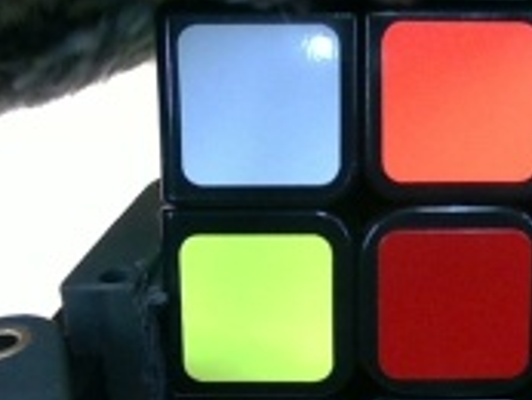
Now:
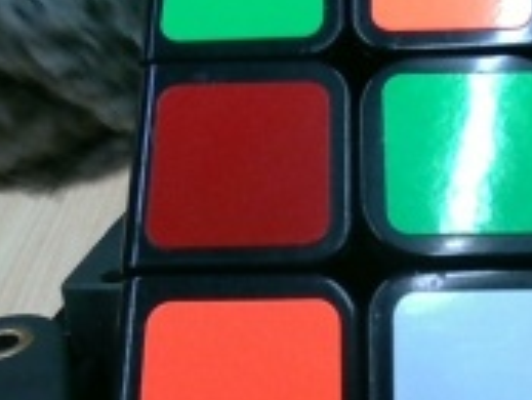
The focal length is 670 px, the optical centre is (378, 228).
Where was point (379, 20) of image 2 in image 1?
moved
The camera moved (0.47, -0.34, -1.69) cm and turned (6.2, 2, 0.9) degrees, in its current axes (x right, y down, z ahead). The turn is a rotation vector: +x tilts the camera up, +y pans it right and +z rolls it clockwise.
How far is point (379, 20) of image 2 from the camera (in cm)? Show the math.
In image 1: it moved, so can't triangulate
Depth ≈ 7.8 cm
